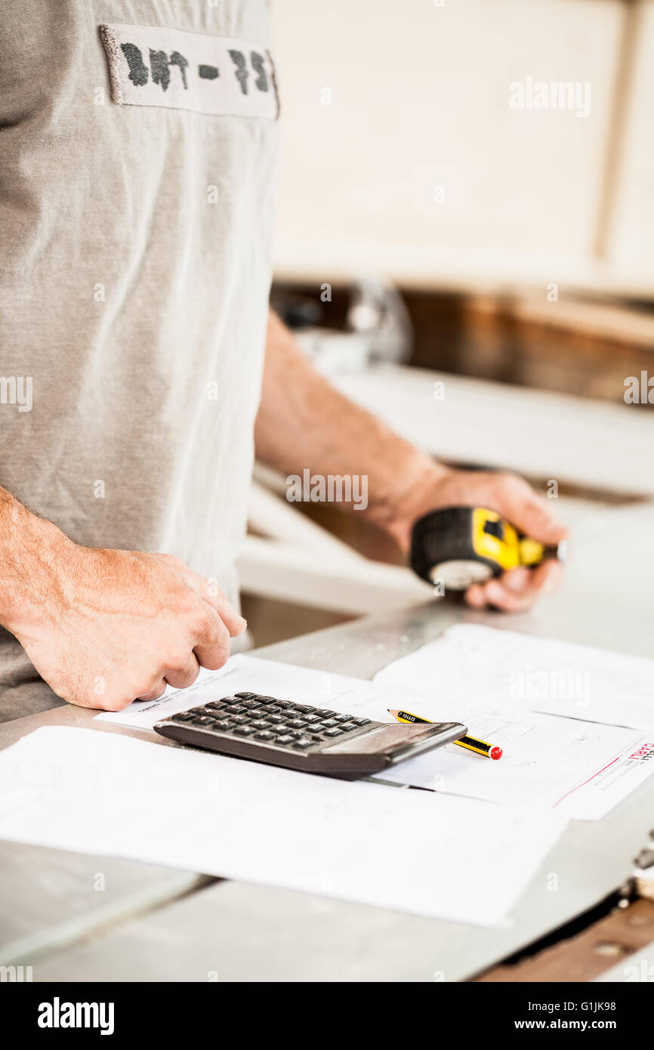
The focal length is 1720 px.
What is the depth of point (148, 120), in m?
0.976
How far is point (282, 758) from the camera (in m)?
0.828
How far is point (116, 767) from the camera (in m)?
0.831
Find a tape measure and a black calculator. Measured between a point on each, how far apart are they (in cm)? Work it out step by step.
Tape measure: pixel (471, 547), depth ≈ 111.6 cm
Black calculator: pixel (303, 736), depth ≈ 84.0 cm
Offset in the image plane ≈ 13.7 cm
Depth offset = 111.6 - 84.0 = 27.6 cm
Distance = √(offset in the image plane² + depth offset²) = √(13.7² + 27.6²) = 30.8 cm
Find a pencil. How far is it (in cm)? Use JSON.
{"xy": [461, 742], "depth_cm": 86.7}
